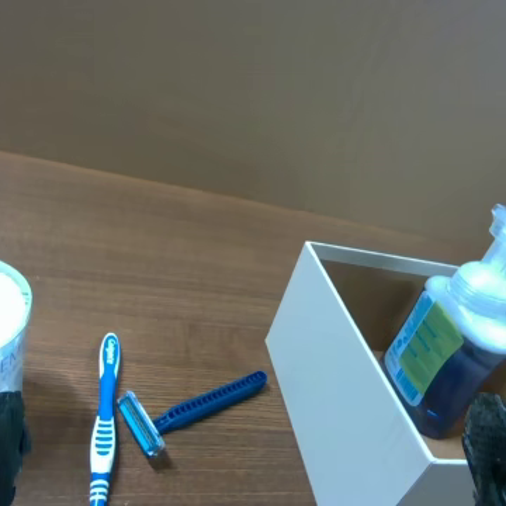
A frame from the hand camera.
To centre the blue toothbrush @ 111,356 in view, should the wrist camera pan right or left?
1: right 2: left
2
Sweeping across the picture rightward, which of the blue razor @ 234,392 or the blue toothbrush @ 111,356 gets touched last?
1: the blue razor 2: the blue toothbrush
1
